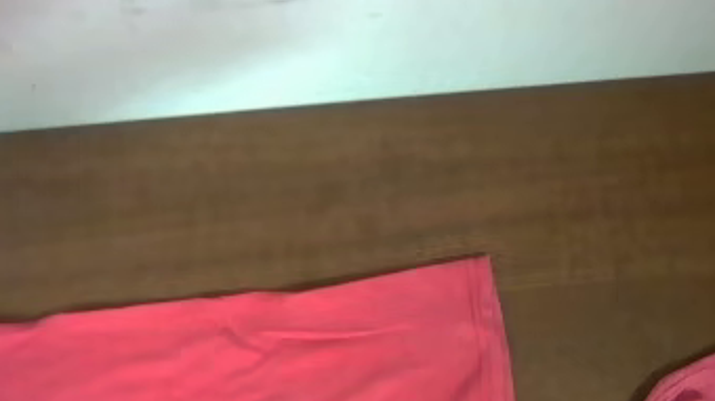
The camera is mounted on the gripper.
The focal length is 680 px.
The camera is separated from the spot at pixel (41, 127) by 0.498 m.
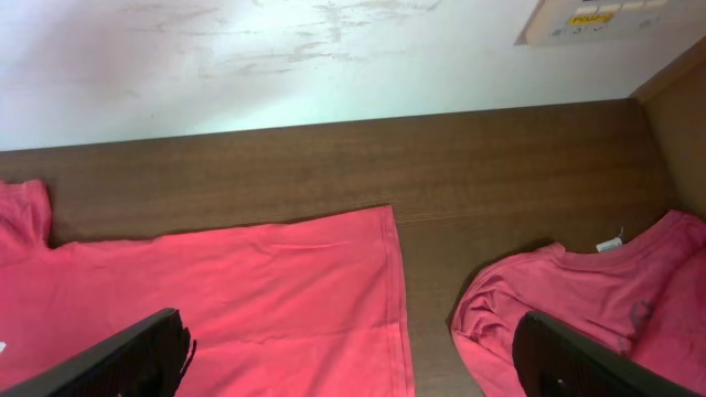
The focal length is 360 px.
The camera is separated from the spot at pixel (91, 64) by 0.340 m.
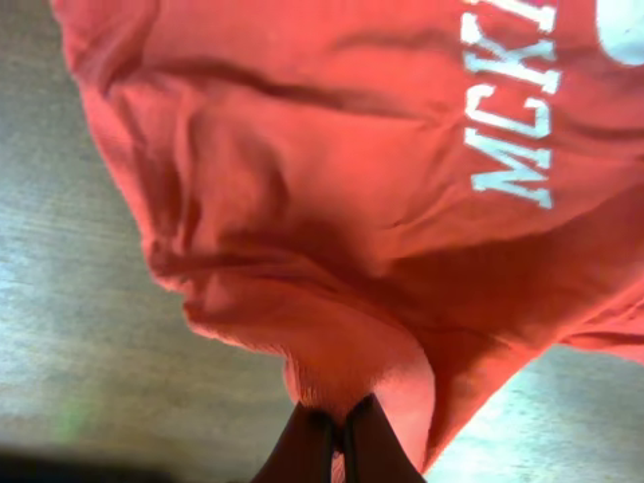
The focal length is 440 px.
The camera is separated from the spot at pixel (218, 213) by 0.186 m.
